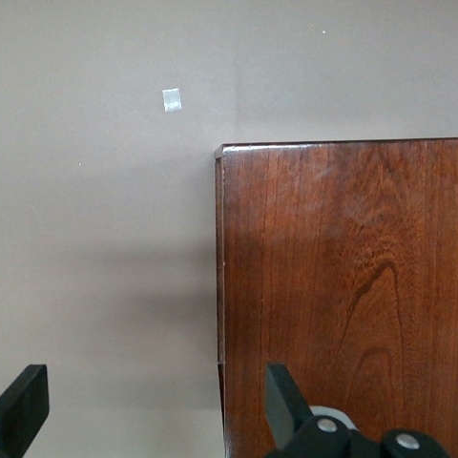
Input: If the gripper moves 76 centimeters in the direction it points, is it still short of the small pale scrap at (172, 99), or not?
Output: No
